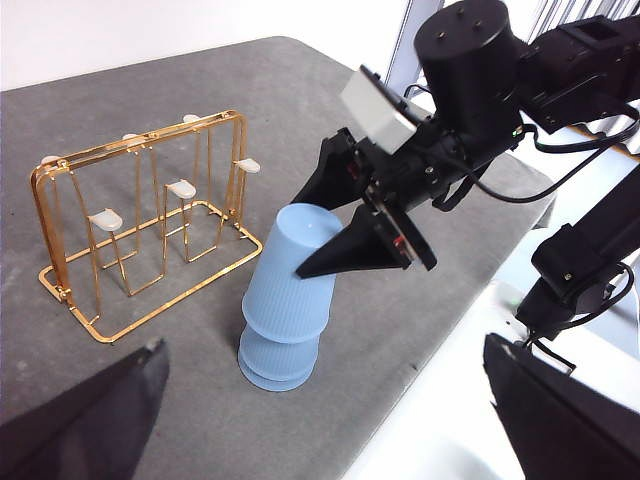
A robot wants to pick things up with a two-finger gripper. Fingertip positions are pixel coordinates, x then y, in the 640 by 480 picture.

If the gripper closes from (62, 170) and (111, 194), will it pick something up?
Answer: No

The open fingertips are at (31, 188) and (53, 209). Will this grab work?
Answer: No

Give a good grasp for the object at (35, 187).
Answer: [[147, 150], [168, 167]]

